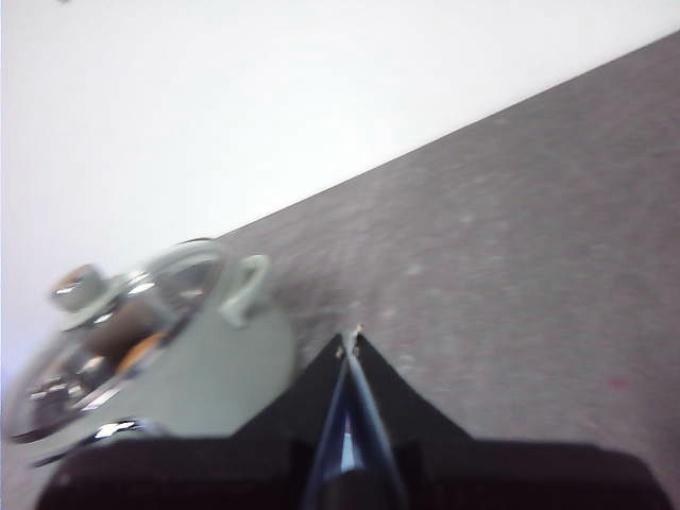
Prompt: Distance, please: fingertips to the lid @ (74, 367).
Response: 44 centimeters.

